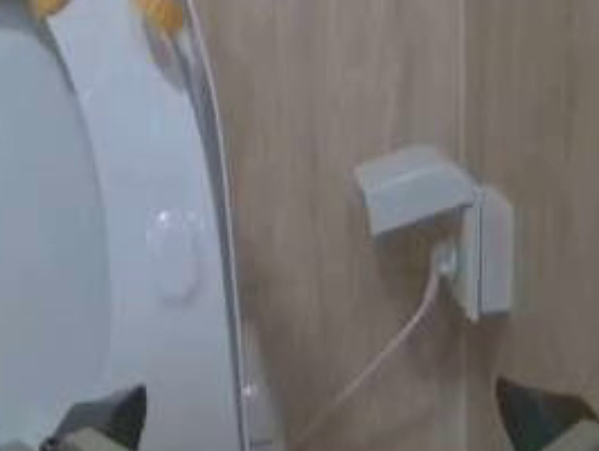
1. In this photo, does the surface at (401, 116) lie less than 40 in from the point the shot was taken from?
yes
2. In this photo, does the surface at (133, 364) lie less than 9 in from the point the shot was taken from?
no
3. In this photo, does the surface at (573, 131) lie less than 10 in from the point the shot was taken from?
no
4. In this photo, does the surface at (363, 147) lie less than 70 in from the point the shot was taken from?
yes
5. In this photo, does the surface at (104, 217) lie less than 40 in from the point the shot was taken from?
yes
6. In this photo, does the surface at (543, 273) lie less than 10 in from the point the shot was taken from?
no
